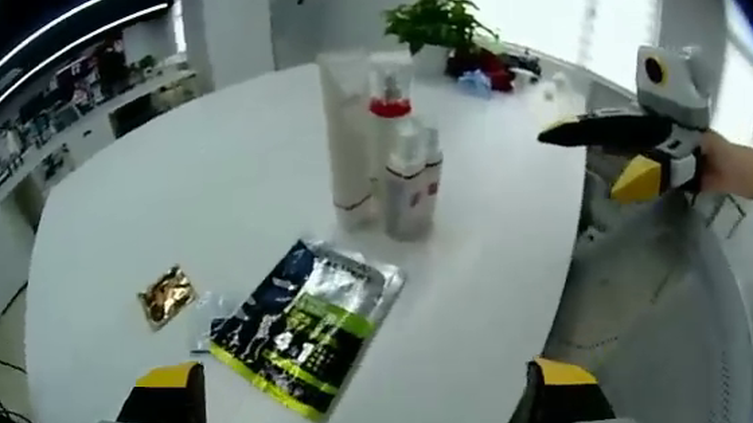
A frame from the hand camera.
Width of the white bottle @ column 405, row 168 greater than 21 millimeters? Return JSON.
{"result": true}
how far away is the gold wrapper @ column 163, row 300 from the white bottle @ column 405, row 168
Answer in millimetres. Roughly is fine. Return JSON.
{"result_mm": 278}
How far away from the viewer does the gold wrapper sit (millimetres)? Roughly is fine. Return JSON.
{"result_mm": 248}
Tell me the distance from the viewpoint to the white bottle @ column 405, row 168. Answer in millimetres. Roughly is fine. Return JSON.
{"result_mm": 238}
